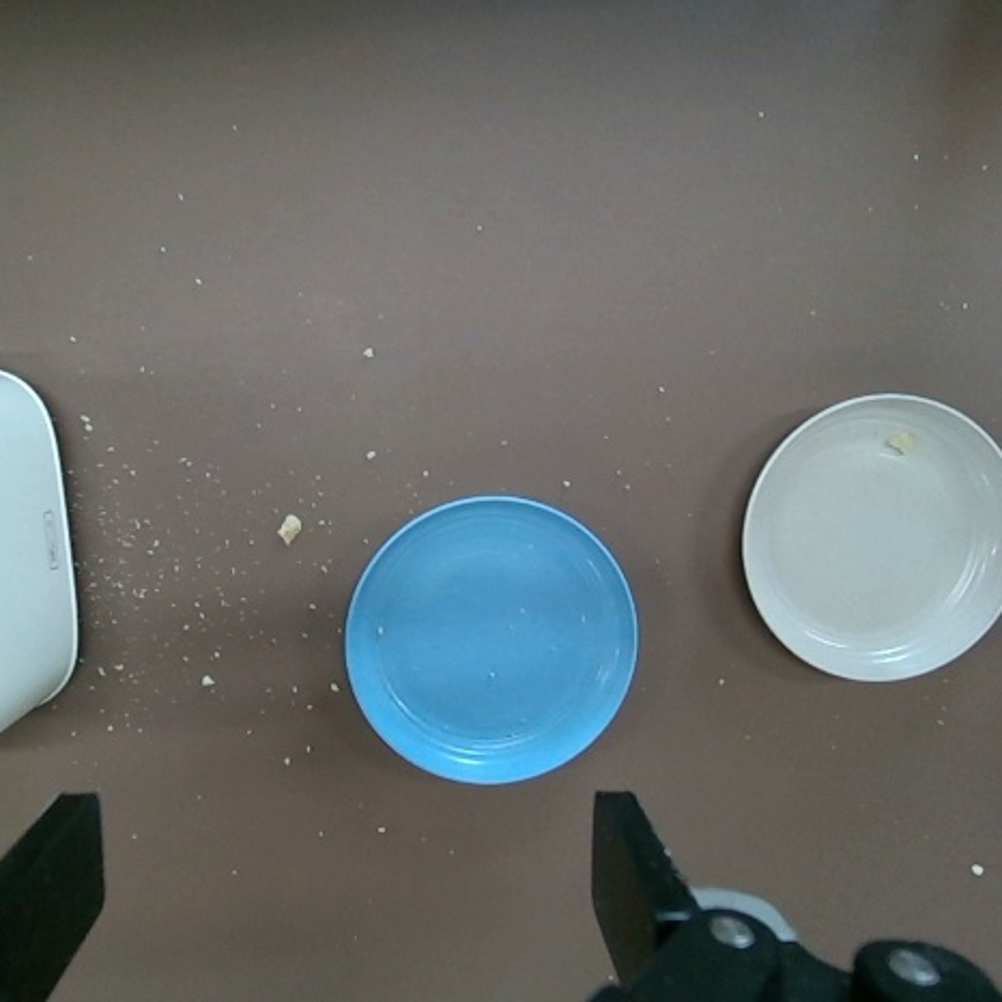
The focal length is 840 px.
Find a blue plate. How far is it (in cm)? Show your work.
Location: (493, 631)
Opposite edges: (388, 743), (595, 536)
Span in the image = √((595 - 388)² + (743 - 536)²) = 293 px
Real span ≈ 19.8 cm
Depth = focal length × real span / span in the image = 840 × 19.8 / 293 = 56.8 cm
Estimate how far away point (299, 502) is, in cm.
57.3
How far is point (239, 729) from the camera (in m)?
0.584
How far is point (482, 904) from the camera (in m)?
0.599
